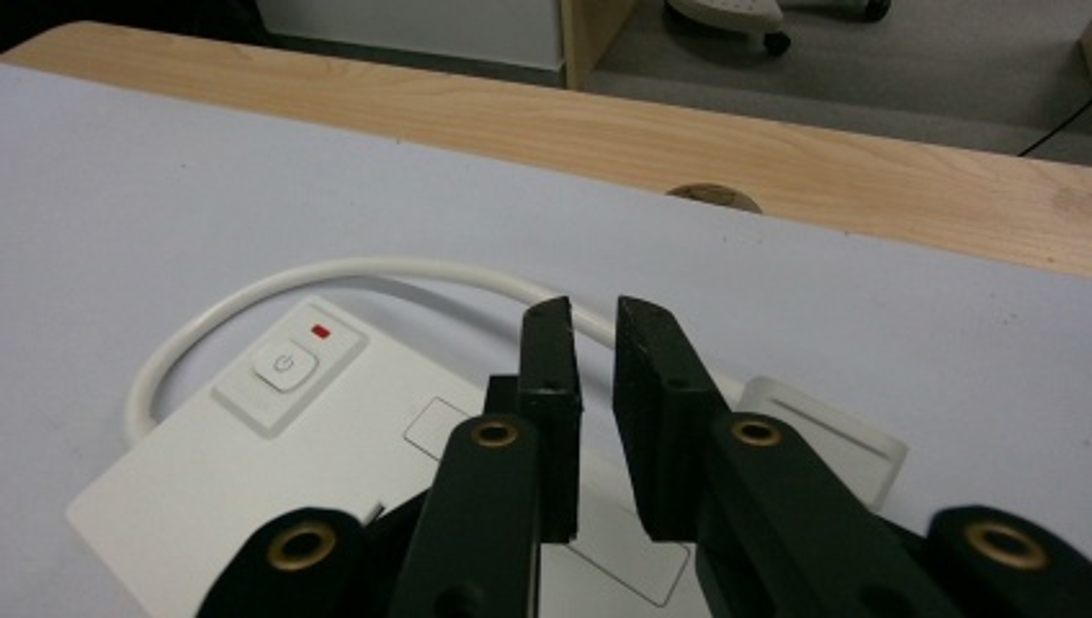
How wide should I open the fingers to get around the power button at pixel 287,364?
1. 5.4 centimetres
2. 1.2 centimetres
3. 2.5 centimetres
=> 2
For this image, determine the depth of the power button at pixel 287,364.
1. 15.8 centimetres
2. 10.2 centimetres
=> 1
